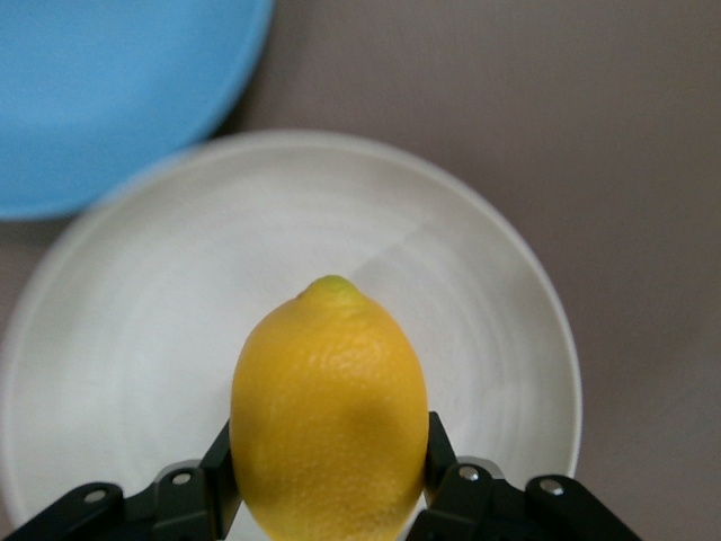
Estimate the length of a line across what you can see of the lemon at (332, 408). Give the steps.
Real span ~ 5.6 cm
Edges: (231, 408), (427, 408)
Span in pixels = 427 - 231 = 196 px
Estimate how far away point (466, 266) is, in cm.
19.4
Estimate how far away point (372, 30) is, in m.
0.189
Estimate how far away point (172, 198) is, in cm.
17.0
